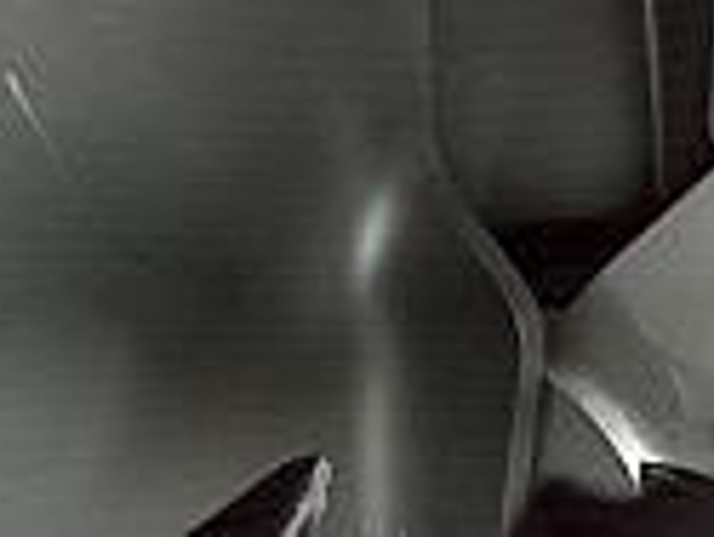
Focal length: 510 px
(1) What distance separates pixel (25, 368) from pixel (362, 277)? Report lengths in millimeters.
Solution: Around 95 mm, point to point.
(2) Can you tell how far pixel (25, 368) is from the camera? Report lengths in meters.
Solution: The depth is 0.124 m.
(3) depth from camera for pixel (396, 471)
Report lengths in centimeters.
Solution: I'd say 18.2 cm.
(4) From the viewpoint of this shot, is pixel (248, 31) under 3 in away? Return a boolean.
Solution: False
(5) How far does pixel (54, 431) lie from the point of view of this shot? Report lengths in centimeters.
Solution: It's 12.8 cm away.
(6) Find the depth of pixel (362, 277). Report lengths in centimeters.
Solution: Depth: 17.1 cm.
